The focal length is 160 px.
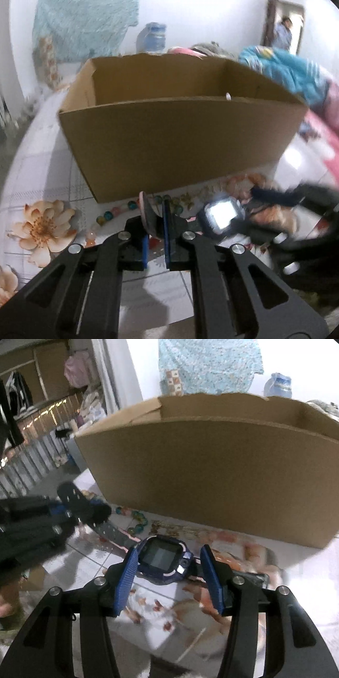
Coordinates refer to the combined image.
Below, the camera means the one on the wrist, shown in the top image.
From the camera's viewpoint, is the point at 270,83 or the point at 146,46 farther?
the point at 146,46

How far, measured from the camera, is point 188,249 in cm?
7.4

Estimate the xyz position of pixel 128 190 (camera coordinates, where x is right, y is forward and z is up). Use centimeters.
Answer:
(-4.2, 16.3, -2.2)

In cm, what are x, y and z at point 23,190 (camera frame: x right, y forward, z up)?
(-20.2, 15.4, -3.1)

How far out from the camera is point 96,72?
0.769 ft

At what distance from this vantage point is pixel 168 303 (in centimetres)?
10.7

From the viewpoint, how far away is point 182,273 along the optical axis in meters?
0.13

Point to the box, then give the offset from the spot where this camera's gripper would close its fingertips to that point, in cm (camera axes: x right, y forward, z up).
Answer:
[176,146], offset (1.7, 0.3, 5.1)

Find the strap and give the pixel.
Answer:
[149, 216]

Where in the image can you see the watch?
[222, 216]

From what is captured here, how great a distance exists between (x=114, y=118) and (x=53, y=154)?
0.18 meters

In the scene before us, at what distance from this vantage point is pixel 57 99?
33.3 centimetres

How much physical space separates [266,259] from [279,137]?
0.507 feet

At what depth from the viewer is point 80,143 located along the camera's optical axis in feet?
0.33

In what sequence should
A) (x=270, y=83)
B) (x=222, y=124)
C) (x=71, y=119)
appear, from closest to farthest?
(x=71, y=119) < (x=222, y=124) < (x=270, y=83)

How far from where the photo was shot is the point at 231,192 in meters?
0.19

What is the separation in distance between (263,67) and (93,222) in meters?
0.85

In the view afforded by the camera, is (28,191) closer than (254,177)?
Yes

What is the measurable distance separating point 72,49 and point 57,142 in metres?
1.98

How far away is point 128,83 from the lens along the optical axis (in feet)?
0.91
